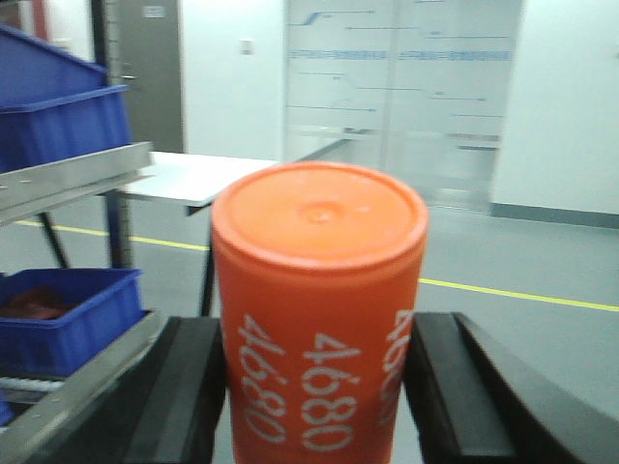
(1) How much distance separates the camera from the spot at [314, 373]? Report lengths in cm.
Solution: ~8.5 cm.
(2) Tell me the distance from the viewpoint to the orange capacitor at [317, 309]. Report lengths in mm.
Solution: ~79 mm.
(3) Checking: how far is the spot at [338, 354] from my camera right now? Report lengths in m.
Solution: ~0.083 m.
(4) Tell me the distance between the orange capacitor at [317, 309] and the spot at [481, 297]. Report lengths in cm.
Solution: ~271.9 cm.
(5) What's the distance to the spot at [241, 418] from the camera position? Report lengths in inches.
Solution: ~3.9 in.
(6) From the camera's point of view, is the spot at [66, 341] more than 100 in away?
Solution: No.
